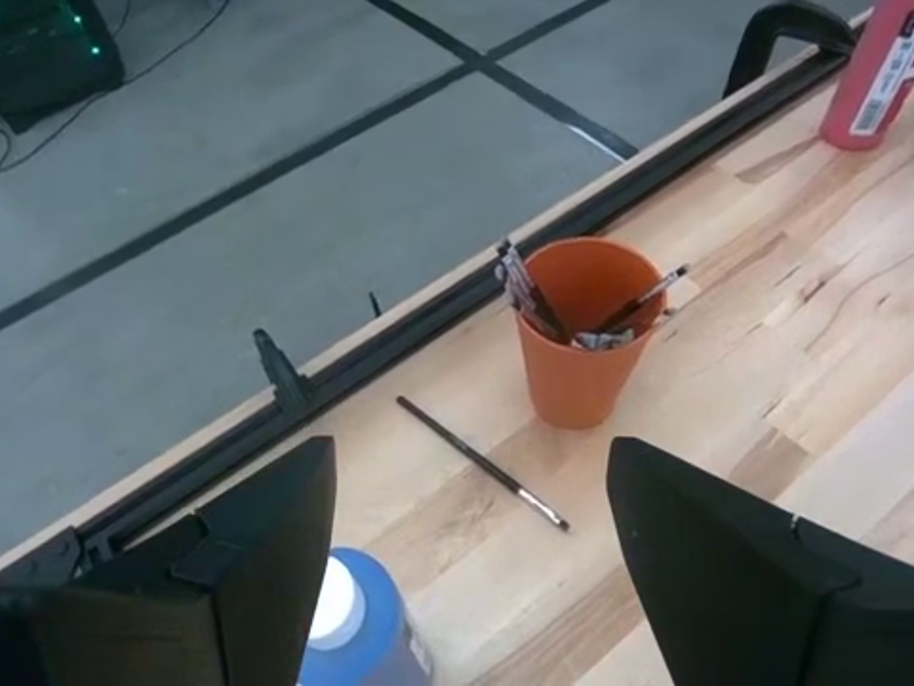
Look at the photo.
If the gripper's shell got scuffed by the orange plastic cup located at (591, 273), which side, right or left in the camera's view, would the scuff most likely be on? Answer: Right
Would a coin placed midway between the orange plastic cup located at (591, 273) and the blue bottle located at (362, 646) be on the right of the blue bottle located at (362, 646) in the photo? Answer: Yes
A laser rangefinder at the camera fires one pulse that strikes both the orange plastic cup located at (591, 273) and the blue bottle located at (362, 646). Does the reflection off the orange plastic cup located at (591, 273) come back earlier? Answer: No
